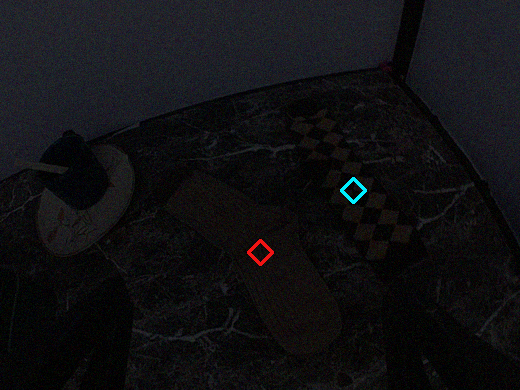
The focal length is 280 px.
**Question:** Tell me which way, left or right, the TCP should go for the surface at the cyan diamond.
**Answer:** right

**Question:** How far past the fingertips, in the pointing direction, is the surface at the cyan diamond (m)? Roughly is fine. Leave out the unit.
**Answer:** 0.24

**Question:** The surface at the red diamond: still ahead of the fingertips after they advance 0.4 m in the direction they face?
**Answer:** no

